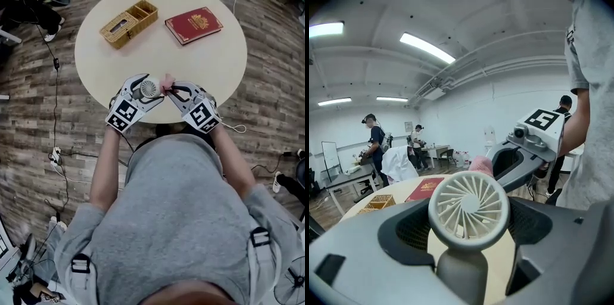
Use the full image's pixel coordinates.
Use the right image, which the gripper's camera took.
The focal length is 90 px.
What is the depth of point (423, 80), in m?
2.651
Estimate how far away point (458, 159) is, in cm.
325.3
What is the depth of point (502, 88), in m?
2.189
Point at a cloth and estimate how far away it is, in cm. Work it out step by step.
Location: (480, 165)
Endpoints: (472, 162), (492, 168)
Apparent span = √((492 - 472)² + (168 - 162)²) = 21 px
True span ≈ 2.8 cm
Distance = focal length · true span / apparent span = 90 · 2.8 / 21 = 12.0 cm
